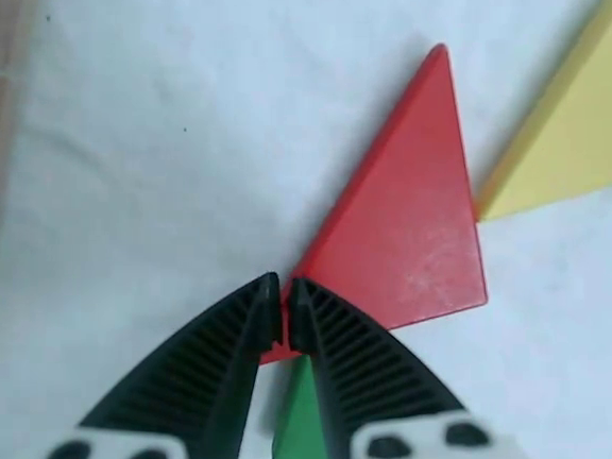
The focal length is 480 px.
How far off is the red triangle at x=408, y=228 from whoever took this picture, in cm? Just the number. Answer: 12.5
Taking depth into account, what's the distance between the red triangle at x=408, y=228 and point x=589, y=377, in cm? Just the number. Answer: 8.1
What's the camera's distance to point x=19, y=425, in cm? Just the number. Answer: 13.9
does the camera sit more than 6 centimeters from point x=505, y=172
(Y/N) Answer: Y
